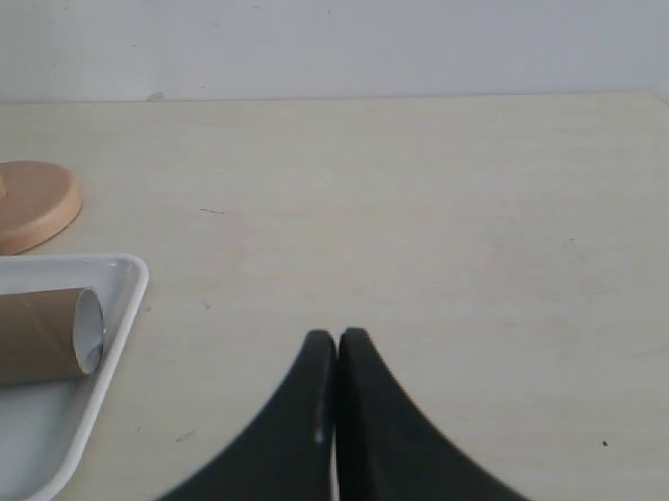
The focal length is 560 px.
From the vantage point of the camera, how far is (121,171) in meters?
0.54

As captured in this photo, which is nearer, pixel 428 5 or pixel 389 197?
pixel 389 197

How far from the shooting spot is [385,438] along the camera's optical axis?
77 mm

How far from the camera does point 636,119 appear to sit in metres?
0.60

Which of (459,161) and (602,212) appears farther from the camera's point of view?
(459,161)

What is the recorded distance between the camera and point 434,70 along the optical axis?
643 mm

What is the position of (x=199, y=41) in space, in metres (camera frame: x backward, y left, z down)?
(-0.623, 0.152, -0.236)

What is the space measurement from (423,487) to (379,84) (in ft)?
2.07

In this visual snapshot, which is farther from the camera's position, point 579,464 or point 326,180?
point 326,180

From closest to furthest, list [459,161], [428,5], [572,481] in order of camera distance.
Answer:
[572,481] → [459,161] → [428,5]

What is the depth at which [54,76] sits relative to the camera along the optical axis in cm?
65.0

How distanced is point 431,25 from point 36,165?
0.43 metres

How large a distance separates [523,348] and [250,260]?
0.670 feet

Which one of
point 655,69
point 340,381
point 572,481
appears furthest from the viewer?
point 655,69

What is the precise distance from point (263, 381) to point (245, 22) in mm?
431

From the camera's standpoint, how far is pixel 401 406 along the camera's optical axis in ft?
0.28

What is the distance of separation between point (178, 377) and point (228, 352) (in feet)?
0.11

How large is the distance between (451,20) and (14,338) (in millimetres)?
520

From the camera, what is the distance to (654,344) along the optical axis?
35.1 centimetres

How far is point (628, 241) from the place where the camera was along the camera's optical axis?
432 mm

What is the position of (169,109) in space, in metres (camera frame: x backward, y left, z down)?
(-0.656, 0.195, -0.167)

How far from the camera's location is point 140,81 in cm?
65.3

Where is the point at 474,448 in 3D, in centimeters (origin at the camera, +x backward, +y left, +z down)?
(-29.9, -7.4, 10.3)
